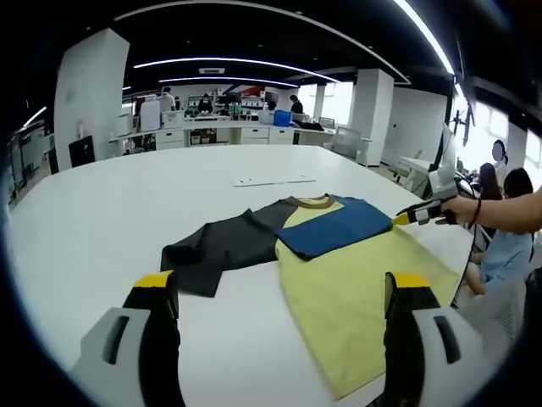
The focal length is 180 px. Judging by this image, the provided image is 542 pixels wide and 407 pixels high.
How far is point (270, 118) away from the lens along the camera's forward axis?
2.78 metres

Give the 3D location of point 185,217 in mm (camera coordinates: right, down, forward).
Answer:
(-209, 41, 358)

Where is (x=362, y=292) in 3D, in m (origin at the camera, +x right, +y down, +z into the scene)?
(0.131, 0.146, 0.232)

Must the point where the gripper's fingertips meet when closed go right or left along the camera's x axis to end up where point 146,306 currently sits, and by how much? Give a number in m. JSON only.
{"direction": "left", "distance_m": 0.061}

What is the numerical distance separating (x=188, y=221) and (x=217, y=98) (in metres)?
6.58

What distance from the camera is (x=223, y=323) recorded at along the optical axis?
0.17 metres

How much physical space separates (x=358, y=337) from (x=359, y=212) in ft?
1.12

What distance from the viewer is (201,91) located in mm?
5634

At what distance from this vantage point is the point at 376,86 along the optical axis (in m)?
3.35

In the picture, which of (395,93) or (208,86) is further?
(208,86)

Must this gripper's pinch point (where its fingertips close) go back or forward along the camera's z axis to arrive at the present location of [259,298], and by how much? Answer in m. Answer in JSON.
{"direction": "forward", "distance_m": 0.092}

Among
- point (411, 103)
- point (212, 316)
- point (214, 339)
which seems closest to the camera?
point (214, 339)

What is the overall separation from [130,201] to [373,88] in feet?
16.61

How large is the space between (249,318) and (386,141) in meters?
5.86

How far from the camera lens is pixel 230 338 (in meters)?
0.16

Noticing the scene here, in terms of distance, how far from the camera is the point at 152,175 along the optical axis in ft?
1.79

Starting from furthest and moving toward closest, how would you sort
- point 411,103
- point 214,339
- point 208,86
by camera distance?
1. point 208,86
2. point 411,103
3. point 214,339

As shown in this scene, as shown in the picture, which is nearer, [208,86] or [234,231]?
[234,231]

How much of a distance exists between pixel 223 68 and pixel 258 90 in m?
1.75

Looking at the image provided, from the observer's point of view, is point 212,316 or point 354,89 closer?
point 212,316

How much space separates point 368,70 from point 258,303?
5341 millimetres

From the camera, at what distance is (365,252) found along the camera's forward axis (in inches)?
12.51

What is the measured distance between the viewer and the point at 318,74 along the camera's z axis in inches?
190.92

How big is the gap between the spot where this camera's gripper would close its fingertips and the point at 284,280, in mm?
142

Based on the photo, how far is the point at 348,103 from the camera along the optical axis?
498.4 cm

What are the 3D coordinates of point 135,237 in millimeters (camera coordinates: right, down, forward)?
(-288, 78, 268)

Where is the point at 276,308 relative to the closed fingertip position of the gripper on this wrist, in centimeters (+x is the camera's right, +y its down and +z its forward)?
(-0.1, 9.4, 8.2)
